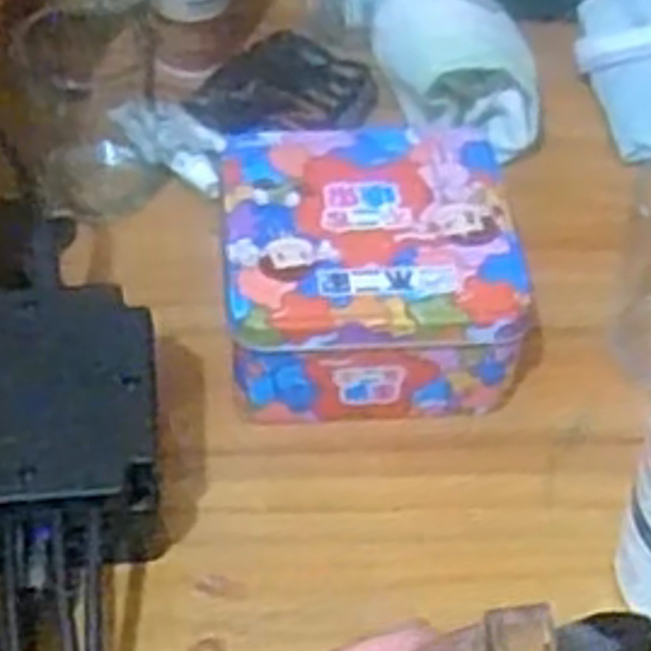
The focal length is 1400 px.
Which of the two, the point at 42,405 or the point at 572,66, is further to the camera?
the point at 572,66

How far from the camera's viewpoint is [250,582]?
44.5cm

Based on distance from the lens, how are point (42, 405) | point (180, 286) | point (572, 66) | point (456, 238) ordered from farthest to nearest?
point (572, 66), point (180, 286), point (456, 238), point (42, 405)

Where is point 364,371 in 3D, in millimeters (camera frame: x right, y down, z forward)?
(13, 16, 475)

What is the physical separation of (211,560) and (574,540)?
118 millimetres

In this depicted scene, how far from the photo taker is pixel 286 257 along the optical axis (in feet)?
1.55

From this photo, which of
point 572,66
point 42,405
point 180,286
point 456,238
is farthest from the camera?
point 572,66

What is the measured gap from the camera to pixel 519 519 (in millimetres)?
462

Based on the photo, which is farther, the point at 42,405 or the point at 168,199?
the point at 168,199

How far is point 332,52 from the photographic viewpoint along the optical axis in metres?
0.62

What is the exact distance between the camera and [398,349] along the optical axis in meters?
0.47

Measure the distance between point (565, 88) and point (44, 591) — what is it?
0.34 meters

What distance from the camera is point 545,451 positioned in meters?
0.48

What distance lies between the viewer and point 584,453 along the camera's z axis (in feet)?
1.57

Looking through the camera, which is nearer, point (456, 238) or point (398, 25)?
point (456, 238)

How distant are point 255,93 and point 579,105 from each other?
14.1cm

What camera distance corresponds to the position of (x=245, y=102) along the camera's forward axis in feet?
1.96

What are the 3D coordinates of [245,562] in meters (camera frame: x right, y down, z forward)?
(-0.026, 0.077, 0.451)

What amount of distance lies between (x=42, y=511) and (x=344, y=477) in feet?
0.37

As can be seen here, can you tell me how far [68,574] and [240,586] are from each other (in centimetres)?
6.0

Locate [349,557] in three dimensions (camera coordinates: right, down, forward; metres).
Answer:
(0.008, 0.076, 0.452)

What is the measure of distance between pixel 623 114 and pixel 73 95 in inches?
9.05

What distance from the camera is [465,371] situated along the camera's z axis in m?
0.47
